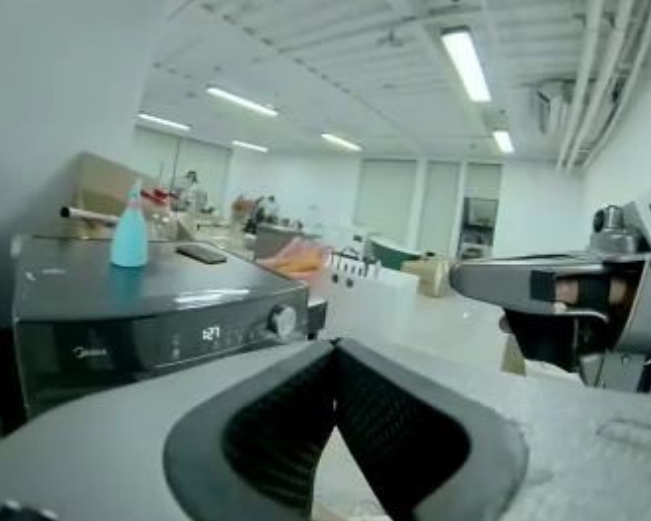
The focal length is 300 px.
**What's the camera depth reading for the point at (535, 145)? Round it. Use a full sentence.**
From the look of it, the point at (535, 145) is 4.2 m from the camera.

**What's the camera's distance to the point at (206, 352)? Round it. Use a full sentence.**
Measured from the camera, the point at (206, 352) is 0.5 m away.

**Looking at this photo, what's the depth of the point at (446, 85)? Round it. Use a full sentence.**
Relative to the camera, the point at (446, 85) sits at a depth of 3.0 m.

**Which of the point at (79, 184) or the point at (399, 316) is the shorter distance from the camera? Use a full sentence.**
Between the point at (79, 184) and the point at (399, 316), the one that comes first in depth is the point at (79, 184).

